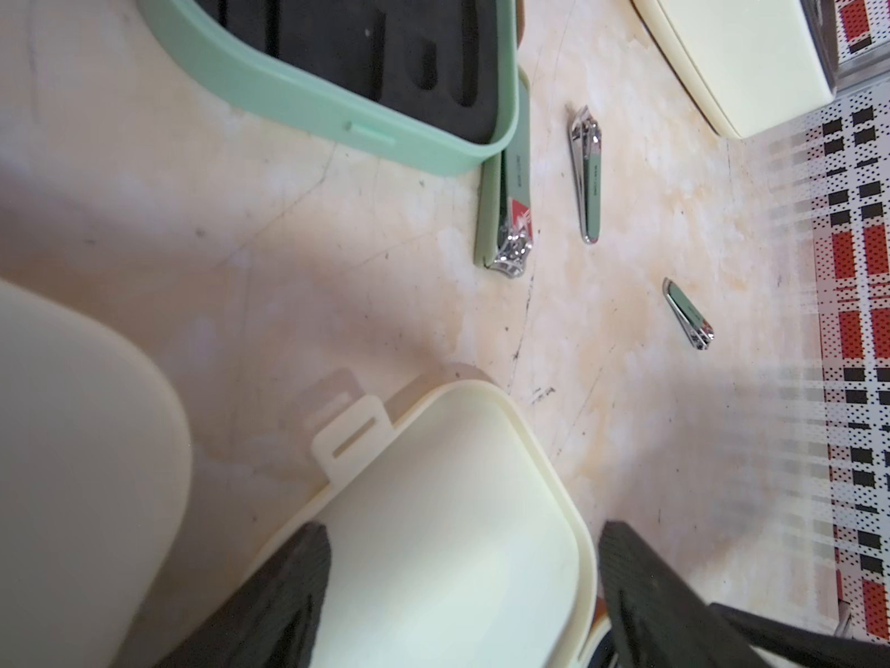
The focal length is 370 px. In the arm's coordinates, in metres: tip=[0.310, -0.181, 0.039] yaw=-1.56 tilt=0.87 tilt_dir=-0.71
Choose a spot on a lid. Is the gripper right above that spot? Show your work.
Lid: pixel (465, 564)
Spot straight below the gripper: (410, 516)
Error right in the image ≈ 0.022 m
Error up in the image ≈ -0.018 m
Image right, in the arm's axes = (cos(yaw), sin(yaw)) = (cos(-1.56), sin(-1.56)) = (0.011, -1.000)
Image up, in the arm's axes = (-sin(yaw), cos(yaw)) = (1.000, 0.011)
Move = error right × image right + error up × image up = 0.022 × (0.011, -1.000) + (-0.018) × (1.000, 0.011) = (-0.018, -0.022) m
Target = tip + move = (0.310, -0.181) + (-0.018, -0.022) = (0.292, -0.203) m
Distance to move = √((-0.018)² + (-0.022)²) = 0.028 m
Lined up (within 0.02 m)? 0.028 ≥ 0.02, so no
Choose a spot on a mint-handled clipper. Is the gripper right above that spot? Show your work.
Mint-handled clipper: pixel (584, 135)
Spot straight below the gripper: (410, 516)
Error right in the image ≈ 0.087 m
Error up in the image ≈ 0.148 m
Image right, in the arm's axes = (cos(yaw), sin(yaw)) = (cos(-1.56), sin(-1.56)) = (0.011, -1.000)
Image up, in the arm's axes = (-sin(yaw), cos(yaw)) = (1.000, 0.011)
Move = error right × image right + error up × image up = 0.087 × (0.011, -1.000) + 0.148 × (1.000, 0.011) = (0.149, -0.085) m
Target = tip + move = (0.310, -0.181) + (0.149, -0.085) = (0.459, -0.266) m
Distance to move = √(0.149² + (-0.085)²) = 0.172 m
Lined up (within 0.02 m)? 0.172 ≥ 0.02, so no
